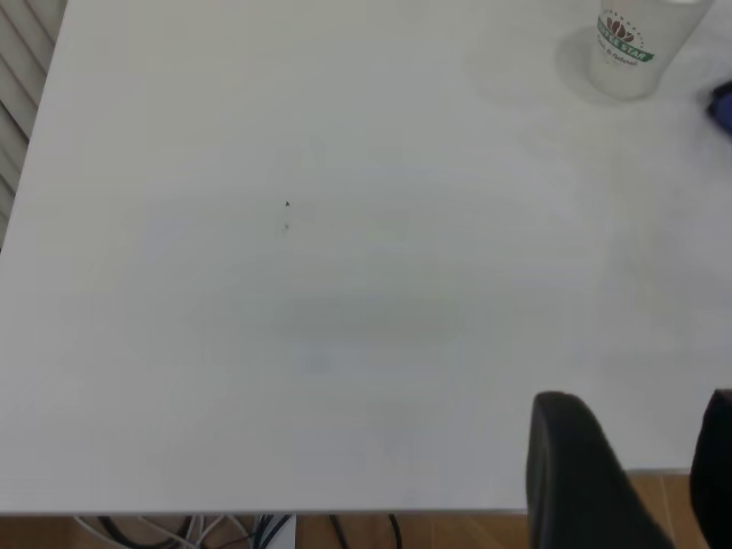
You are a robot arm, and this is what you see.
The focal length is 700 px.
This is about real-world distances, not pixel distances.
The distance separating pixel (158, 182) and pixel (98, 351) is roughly 15 cm.
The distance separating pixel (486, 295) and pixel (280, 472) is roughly 19 cm.
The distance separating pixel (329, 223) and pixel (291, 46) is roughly 19 cm.
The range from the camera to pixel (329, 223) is 55 cm.
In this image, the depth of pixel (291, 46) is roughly 64 cm.
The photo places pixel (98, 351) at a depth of 51 cm.
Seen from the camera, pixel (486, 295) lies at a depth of 52 cm.
